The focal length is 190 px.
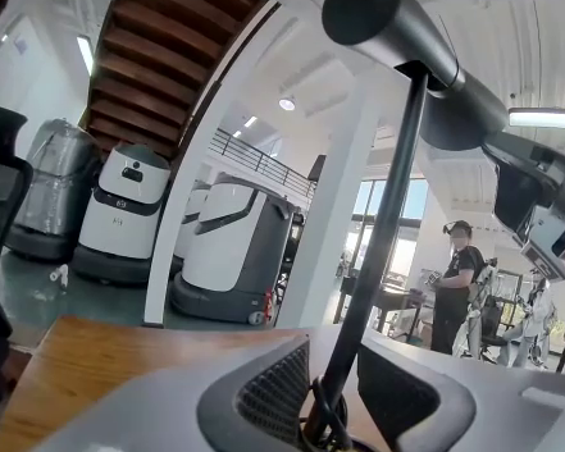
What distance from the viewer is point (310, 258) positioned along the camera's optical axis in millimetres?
1224

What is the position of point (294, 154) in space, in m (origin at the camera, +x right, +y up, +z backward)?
(0.379, 2.799, -7.459)

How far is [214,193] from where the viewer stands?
4.654ft

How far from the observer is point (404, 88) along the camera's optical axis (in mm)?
1536

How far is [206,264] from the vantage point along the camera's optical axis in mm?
1342

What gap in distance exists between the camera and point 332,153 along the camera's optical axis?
1.36 meters

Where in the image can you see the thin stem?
(383, 215)

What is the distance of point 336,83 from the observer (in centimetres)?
488.8

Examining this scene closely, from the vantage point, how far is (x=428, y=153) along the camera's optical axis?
2230 millimetres

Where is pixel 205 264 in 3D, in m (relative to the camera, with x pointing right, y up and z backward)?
(-0.539, -0.256, -1.343)

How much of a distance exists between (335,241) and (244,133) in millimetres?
7231

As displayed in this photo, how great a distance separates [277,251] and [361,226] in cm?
608.3

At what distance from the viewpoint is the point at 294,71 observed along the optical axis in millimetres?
4922

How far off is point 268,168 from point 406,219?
5.43 metres

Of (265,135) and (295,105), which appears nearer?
(295,105)

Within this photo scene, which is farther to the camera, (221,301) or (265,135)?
(265,135)

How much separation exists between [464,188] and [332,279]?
3466mm

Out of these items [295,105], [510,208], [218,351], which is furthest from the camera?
[295,105]
